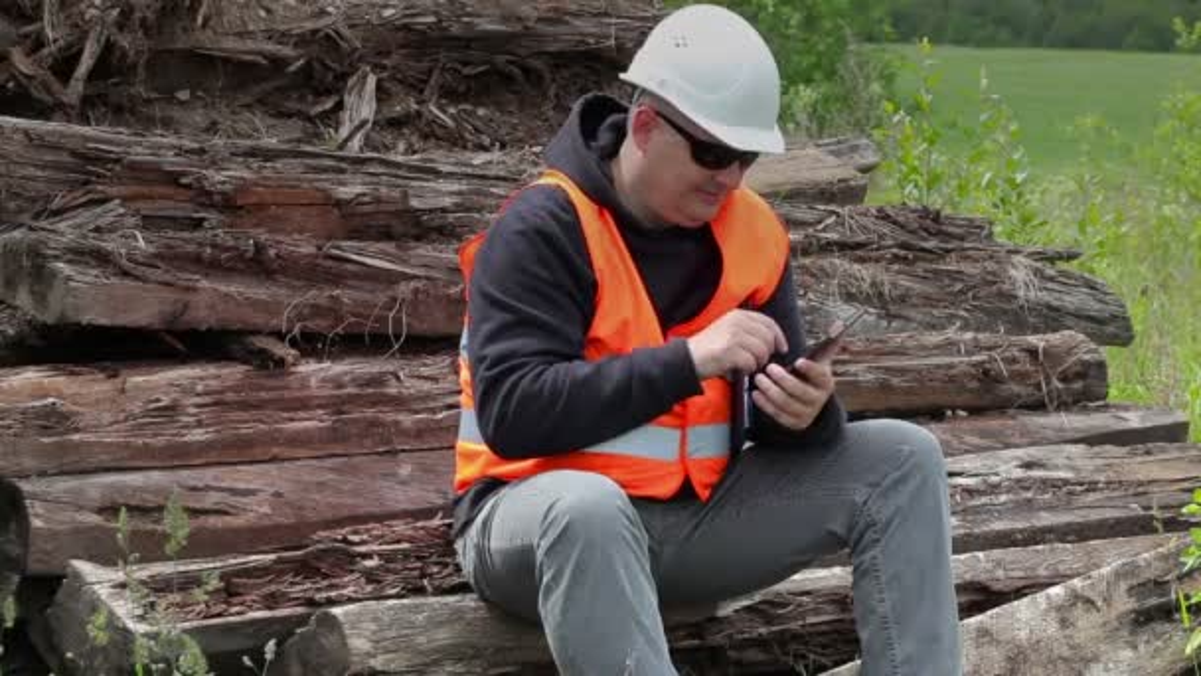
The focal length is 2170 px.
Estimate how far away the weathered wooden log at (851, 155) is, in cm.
857.0
